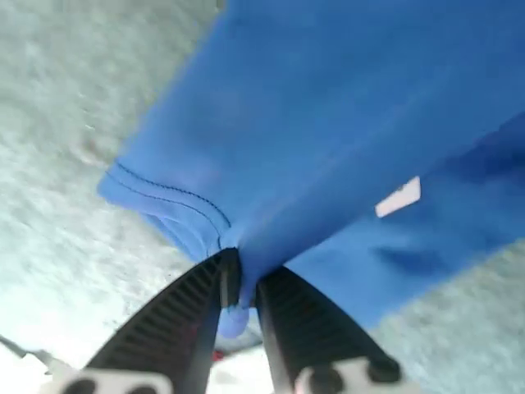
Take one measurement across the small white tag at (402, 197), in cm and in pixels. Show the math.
Actual size ~ 2.2 cm
Opposite edges: (377, 216), (420, 185)
Size in pixels = sqrt((420 - 377)**2 + (216 - 185)**2) = 53 px
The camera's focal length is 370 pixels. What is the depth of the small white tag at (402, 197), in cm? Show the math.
Distance from the camera = focal length * actual size / size in pixels = 370 * 2.2 / 53 = 15.4 cm
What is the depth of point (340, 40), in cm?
14.6
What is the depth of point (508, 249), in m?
0.180
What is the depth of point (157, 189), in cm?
18.1
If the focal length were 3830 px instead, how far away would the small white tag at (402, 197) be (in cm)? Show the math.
Distance from the camera = focal length * actual size / size in pixels = 3830 * 2.2 / 53 = 159.0 cm
